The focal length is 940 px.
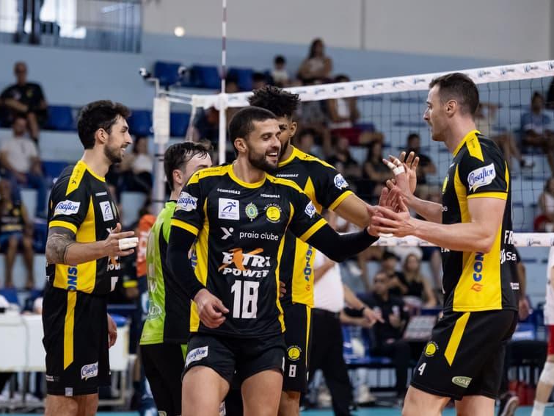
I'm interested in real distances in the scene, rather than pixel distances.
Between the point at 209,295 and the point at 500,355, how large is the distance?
1651 millimetres

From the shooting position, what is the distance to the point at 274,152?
5238 millimetres

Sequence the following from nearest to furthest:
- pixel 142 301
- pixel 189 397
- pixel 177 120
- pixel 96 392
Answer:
pixel 189 397 < pixel 96 392 < pixel 142 301 < pixel 177 120

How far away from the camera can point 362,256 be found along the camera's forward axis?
1478 centimetres

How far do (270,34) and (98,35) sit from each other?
11.2ft

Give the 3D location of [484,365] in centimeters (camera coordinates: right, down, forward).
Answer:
(115, 87, 520)

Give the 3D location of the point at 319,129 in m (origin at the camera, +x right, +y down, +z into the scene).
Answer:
(0.75, -1.37, 16.54)

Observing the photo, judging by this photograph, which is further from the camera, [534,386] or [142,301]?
[534,386]

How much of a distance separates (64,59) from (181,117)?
2.37 metres

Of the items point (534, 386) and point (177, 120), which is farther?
point (177, 120)

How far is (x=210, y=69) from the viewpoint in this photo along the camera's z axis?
56.8 feet

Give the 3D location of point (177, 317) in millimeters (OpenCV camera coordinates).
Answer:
(-623, 685, 5902)

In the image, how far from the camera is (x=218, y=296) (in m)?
5.12

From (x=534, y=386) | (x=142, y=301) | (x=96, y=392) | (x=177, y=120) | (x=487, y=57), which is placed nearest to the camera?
(x=96, y=392)

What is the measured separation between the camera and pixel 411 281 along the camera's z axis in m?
13.8

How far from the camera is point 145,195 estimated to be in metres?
14.8

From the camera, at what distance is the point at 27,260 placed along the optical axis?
536 inches

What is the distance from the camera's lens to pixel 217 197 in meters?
5.17

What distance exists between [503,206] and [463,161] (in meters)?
0.33

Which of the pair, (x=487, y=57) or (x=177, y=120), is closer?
(x=177, y=120)

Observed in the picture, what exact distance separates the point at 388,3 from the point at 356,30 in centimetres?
89

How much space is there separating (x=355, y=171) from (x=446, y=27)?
5928 mm

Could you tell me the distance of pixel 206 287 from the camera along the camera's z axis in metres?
5.14
